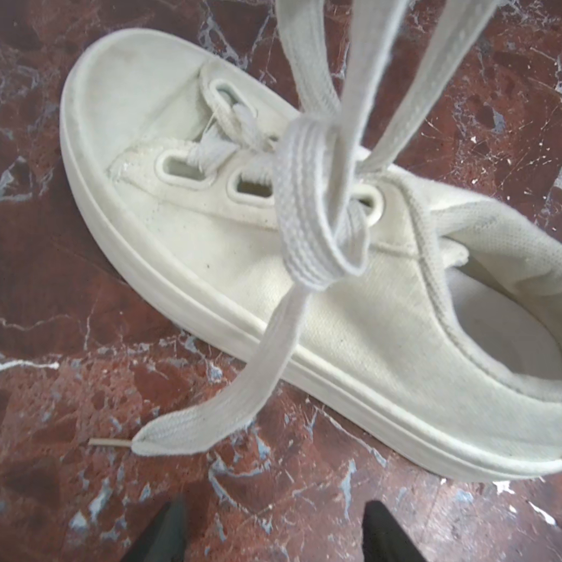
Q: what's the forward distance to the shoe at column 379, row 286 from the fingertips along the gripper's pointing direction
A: Something like 3.3 centimetres.
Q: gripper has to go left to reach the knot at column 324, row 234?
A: No
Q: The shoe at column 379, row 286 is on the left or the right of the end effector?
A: Should be right.
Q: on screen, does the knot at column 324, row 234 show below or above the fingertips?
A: In the image, the knot at column 324, row 234 is above the fingertips.
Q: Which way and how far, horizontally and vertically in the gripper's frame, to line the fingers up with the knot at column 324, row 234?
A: Shift 1.1 centimetres to the right and 6.8 centimetres up.
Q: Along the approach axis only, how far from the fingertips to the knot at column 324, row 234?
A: Close to 0.9 centimetres.
